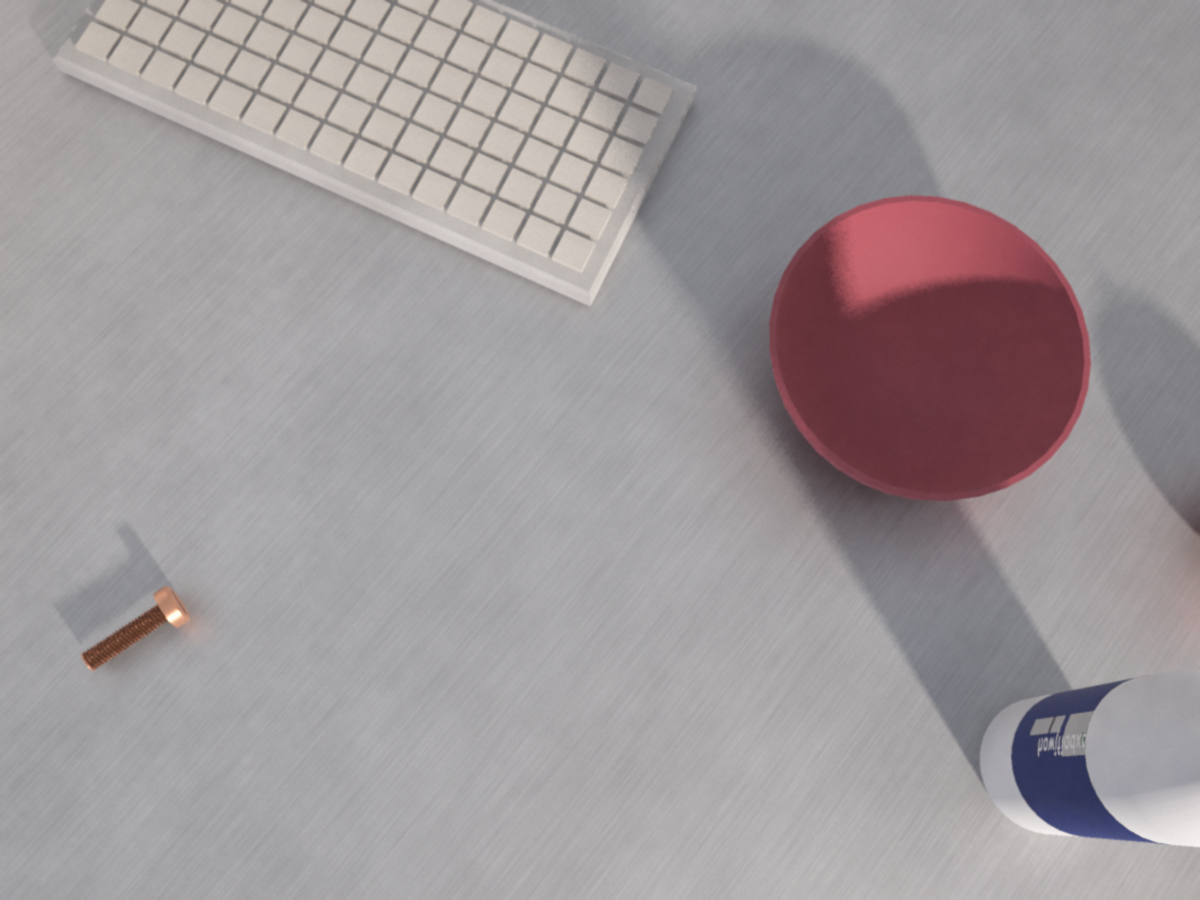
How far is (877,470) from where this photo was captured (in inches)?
22.63

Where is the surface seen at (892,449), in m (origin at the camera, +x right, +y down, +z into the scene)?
(0.141, 0.000, 0.591)

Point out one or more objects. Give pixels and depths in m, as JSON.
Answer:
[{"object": "bowl", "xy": [929, 348], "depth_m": 0.607}, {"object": "bolt", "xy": [138, 628], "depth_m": 0.548}]

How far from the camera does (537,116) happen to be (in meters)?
0.623

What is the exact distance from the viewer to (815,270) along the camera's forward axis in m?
0.588

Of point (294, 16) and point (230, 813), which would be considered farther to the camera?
point (294, 16)

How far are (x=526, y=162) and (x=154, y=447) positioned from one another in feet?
0.745

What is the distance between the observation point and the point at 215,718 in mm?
551

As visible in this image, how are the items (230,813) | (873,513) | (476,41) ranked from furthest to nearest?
(476,41)
(873,513)
(230,813)

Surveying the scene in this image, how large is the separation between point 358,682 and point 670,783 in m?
0.148

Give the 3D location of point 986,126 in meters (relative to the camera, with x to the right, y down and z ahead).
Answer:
(0.203, -0.170, 0.646)

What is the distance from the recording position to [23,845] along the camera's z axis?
0.534m

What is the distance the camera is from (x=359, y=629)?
56.4 cm

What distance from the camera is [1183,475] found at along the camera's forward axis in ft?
1.965

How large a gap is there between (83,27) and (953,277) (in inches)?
17.97

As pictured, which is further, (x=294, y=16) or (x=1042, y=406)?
(x=294, y=16)

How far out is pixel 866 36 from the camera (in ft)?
2.160

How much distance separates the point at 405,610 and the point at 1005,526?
287 millimetres
